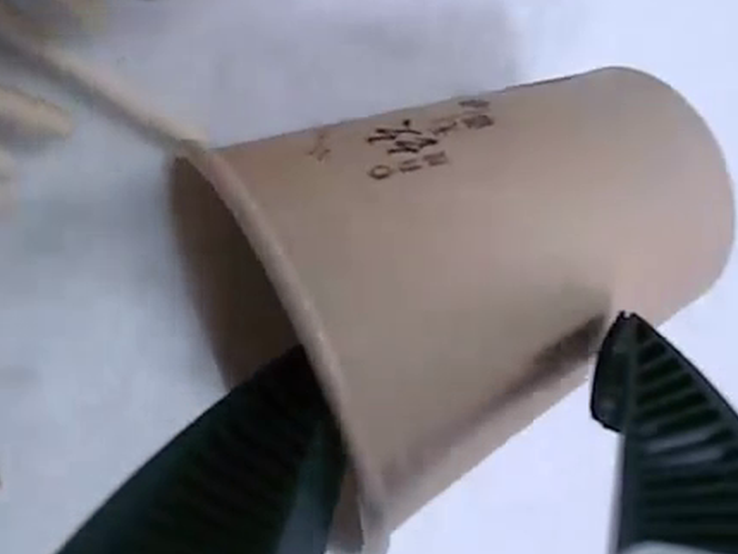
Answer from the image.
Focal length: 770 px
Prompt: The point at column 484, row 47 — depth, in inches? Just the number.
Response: 6.8

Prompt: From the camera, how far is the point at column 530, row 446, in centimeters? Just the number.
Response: 19.5

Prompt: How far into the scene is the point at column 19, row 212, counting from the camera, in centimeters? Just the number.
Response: 15.6

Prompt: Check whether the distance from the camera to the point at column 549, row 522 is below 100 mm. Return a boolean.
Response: false

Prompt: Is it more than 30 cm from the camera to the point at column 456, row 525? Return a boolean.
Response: false

